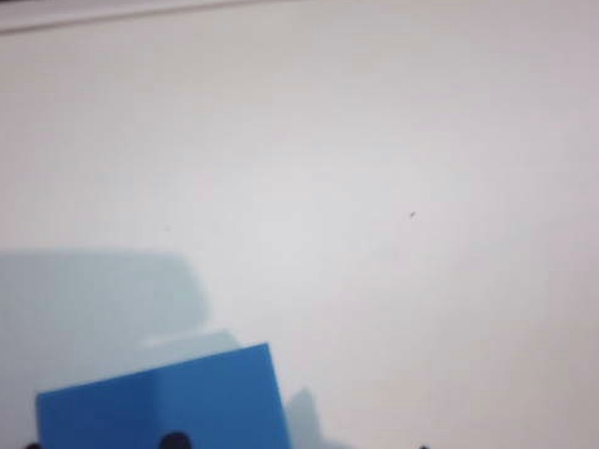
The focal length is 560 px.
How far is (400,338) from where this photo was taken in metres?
0.179

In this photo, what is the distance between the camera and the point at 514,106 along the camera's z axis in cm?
21.7

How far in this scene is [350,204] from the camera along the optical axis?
0.640ft

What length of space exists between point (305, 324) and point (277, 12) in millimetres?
124

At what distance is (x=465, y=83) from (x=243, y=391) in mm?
154

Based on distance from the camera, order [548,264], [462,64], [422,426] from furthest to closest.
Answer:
[462,64] > [548,264] > [422,426]

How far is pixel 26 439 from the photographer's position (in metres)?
0.156

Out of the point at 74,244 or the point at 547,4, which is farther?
the point at 547,4

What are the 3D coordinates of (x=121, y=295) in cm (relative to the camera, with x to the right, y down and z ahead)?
(-5.6, 2.2, 17.5)

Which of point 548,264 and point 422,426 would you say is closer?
point 422,426

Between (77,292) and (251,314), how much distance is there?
55mm

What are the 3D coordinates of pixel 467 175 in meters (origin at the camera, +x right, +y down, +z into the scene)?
(0.060, -0.018, 0.204)

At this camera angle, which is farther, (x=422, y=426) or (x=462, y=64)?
(x=462, y=64)

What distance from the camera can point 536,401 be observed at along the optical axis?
17.6 cm

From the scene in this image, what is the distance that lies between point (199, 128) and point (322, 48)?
0.191ft

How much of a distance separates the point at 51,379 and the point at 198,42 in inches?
5.12

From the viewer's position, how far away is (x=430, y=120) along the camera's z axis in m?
0.211

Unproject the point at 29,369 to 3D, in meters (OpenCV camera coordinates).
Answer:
(-0.080, 0.043, 0.164)

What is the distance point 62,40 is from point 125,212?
74 millimetres

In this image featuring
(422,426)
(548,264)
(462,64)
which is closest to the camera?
(422,426)

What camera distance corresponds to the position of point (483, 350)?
0.591 feet

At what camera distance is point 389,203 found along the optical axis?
0.645 ft

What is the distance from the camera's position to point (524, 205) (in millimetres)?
202
